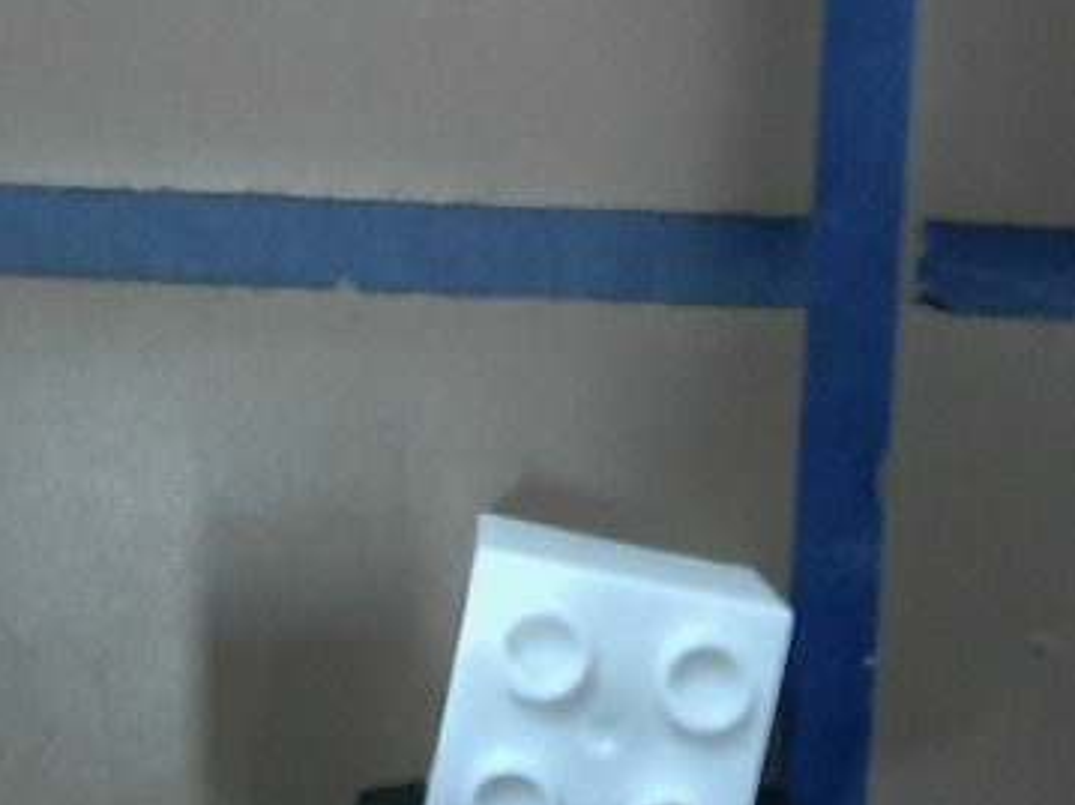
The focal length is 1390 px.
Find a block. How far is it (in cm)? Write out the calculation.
Location: (615, 668)
Edges: (449, 683), (765, 750)
Apparent size = sqrt((765 - 449)^2 + (750 - 683)^2) = 323 px
Physical size ≈ 3.4 cm
Distance = focal length * physical size / apparent size = 1390 * 3.4 / 323 = 14.6 cm
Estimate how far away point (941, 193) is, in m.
0.160
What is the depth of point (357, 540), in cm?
16.9
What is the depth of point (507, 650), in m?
0.145
